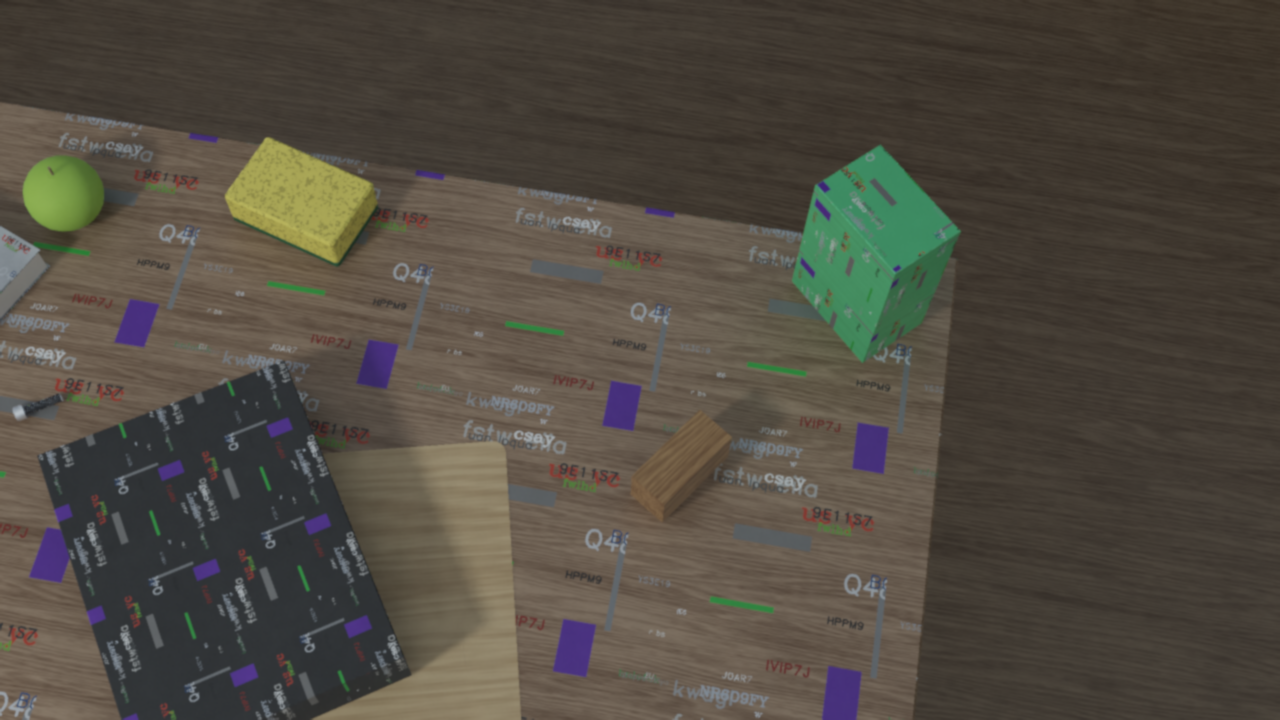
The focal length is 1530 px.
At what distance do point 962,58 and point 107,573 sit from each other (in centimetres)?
167.9

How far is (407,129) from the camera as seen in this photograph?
7.572 ft

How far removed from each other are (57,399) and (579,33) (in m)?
1.336

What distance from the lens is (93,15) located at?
7.821 feet

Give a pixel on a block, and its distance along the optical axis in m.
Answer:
(680, 465), 1.191 m

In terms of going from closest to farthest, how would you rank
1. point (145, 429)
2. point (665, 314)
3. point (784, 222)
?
1. point (145, 429)
2. point (665, 314)
3. point (784, 222)

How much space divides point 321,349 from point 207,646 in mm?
277

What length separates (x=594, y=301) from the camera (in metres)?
1.298

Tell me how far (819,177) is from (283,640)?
138.2 cm

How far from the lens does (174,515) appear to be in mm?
1147

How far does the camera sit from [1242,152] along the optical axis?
7.653ft

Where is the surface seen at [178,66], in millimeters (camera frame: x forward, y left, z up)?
(2346, 710, 451)

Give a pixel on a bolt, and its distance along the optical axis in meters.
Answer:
(36,406), 1.232 meters

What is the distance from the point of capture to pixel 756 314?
51.05 inches

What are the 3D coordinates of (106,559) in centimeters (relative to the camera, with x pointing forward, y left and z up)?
(113.0, 39.5, -14.8)

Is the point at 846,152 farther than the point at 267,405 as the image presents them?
Yes

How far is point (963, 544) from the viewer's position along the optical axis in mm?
2045

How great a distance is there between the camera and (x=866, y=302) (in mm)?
1209
